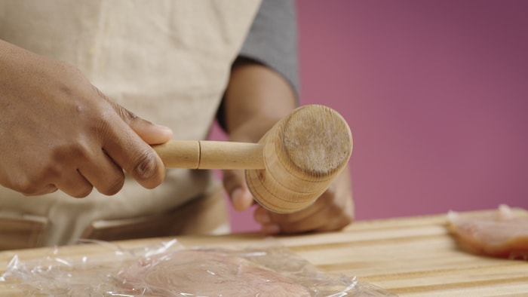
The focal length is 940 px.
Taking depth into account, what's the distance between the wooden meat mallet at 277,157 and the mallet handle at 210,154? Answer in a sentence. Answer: The 3D distance between the wooden meat mallet at 277,157 and the mallet handle at 210,154 comes to 2.1 in.
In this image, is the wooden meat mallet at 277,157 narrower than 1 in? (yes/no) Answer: No
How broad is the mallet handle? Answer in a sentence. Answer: The estimated width of the mallet handle is 0.8 in.
